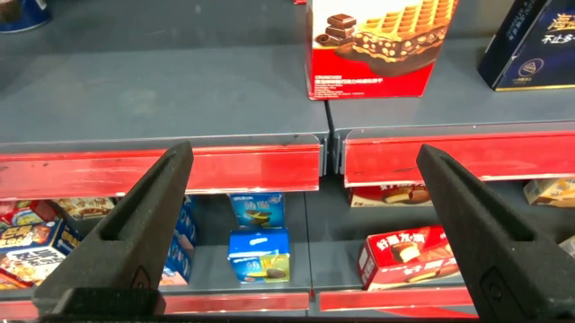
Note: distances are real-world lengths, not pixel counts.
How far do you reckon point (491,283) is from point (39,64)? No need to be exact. 38 cm.
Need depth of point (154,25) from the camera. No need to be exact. 32 cm.
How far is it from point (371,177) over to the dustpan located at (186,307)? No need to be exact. I can't tell, because I don't see any dustpan.
